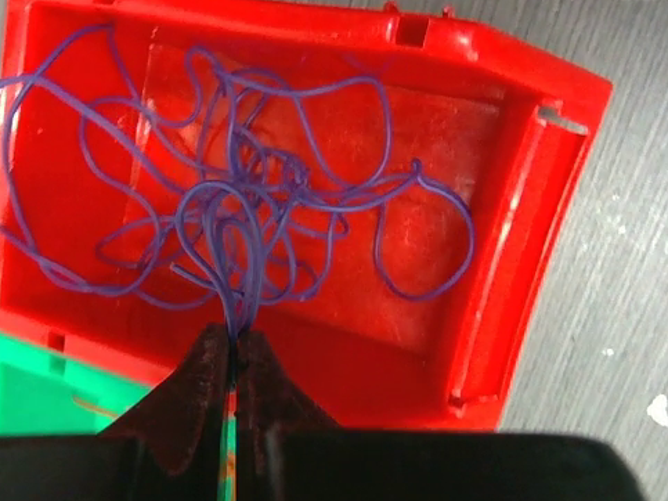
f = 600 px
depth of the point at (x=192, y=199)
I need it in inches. 9.6 in.
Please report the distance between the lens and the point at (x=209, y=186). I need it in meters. 0.239 m.
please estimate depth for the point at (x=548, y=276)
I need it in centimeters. 23.4 cm.
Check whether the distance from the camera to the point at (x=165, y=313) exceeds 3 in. Yes.
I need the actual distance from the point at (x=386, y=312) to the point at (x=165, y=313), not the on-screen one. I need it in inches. 3.4 in.
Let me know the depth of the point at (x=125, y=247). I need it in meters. 0.245 m.
